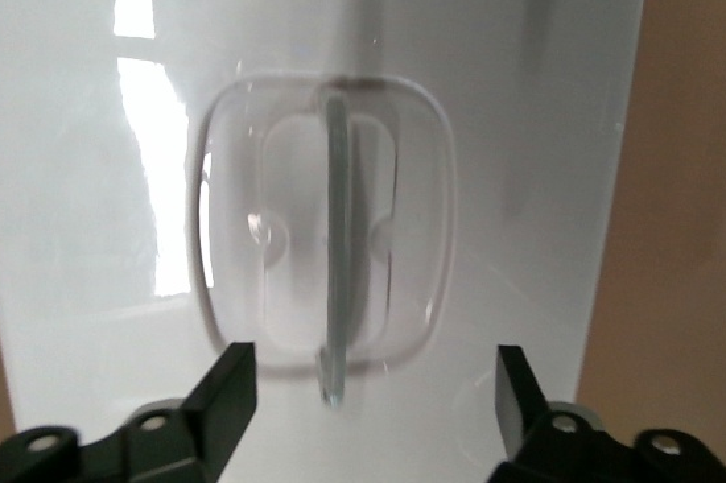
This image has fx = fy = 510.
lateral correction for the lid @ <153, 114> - left by 8.5 cm
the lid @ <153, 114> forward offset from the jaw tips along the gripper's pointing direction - 3.3 cm
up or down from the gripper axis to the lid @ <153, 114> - up
